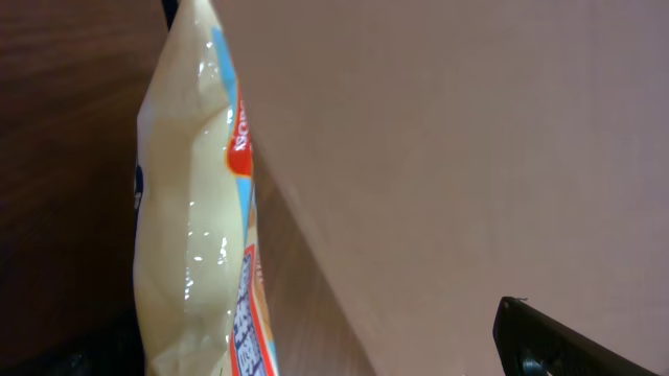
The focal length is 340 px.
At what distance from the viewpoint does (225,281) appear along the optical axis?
0.064 meters

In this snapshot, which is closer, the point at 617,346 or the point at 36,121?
the point at 36,121

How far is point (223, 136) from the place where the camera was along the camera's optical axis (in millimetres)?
66

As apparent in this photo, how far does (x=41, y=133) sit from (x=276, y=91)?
167 millimetres

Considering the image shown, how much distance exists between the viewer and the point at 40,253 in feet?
0.401

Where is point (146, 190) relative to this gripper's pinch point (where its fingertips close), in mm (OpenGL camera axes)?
(-35, 34, 30)

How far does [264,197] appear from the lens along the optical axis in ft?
0.980

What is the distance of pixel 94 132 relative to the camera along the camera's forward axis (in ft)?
0.511

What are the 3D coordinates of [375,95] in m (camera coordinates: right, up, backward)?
(0.036, 0.074, -0.273)

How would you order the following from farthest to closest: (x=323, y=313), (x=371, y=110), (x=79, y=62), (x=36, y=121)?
1. (x=323, y=313)
2. (x=371, y=110)
3. (x=79, y=62)
4. (x=36, y=121)

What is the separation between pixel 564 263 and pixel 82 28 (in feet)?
1.386

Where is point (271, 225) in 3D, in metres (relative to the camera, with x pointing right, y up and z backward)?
(-0.052, -0.033, -0.297)

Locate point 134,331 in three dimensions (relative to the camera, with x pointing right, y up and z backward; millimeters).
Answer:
(-45, -33, -78)

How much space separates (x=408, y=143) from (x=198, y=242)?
250mm

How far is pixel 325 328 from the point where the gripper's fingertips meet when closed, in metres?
0.285

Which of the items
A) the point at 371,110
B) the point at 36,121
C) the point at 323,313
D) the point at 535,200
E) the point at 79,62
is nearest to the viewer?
the point at 36,121

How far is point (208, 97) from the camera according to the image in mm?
65

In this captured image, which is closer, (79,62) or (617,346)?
(79,62)

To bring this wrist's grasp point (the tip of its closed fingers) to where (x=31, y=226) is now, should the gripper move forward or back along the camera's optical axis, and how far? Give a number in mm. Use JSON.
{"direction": "forward", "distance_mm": 27}

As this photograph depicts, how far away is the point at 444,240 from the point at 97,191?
291mm

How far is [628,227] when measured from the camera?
0.305m

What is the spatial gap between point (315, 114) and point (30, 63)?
0.183 m

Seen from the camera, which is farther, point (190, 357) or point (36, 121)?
point (36, 121)

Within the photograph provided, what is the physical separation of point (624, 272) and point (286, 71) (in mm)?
373

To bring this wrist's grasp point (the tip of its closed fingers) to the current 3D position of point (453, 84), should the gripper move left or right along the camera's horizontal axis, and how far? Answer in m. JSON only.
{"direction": "right", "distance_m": 0.095}

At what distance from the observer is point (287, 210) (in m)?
0.330

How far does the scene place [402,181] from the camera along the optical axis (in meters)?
0.308
